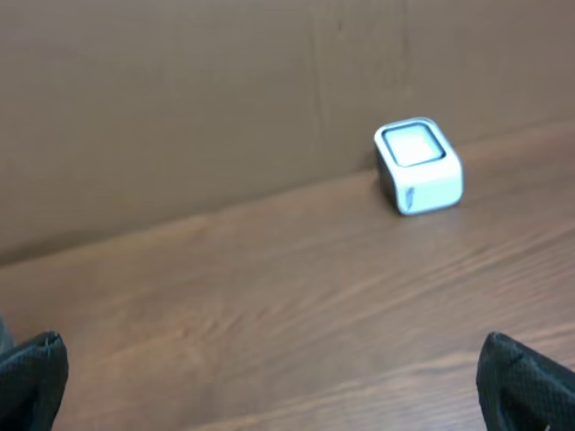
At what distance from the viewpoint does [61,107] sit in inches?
21.80

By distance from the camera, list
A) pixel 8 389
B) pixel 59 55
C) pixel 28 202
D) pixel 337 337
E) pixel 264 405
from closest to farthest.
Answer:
pixel 8 389 → pixel 264 405 → pixel 337 337 → pixel 59 55 → pixel 28 202

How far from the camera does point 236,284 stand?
0.498 m

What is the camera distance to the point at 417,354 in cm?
37.1

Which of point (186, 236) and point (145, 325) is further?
point (186, 236)

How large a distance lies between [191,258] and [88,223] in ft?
0.737

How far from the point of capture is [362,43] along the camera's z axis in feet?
1.921

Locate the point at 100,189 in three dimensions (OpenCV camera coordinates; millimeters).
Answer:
(-310, -42, 625)

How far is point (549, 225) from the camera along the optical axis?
1.599ft

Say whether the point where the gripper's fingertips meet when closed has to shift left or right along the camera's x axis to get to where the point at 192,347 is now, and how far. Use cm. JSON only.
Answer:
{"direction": "left", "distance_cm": 10.0}

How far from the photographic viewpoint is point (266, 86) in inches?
23.31

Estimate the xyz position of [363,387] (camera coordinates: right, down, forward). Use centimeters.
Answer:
(6.8, 15.5, 35.4)

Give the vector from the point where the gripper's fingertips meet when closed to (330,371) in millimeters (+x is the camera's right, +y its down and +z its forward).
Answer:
(46, 115, 278)

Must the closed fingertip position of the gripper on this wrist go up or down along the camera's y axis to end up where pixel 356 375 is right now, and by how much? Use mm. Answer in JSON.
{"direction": "down", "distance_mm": 115}

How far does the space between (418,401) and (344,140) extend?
43.1 centimetres

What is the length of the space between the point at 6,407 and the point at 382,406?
32.4 cm

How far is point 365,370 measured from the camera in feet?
1.203

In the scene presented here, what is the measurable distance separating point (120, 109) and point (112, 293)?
0.892 feet

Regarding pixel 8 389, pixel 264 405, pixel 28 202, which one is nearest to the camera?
pixel 8 389

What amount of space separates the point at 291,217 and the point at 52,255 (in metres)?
0.413

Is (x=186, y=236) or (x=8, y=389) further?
(x=186, y=236)

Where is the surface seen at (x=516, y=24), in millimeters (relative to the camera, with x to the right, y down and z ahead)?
(351, -293, 611)

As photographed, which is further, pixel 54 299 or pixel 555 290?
pixel 54 299

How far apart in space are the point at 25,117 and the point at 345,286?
0.518 m

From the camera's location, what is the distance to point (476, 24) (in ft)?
1.970

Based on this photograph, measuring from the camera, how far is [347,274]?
47.8 cm

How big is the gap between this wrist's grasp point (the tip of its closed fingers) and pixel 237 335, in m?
0.351
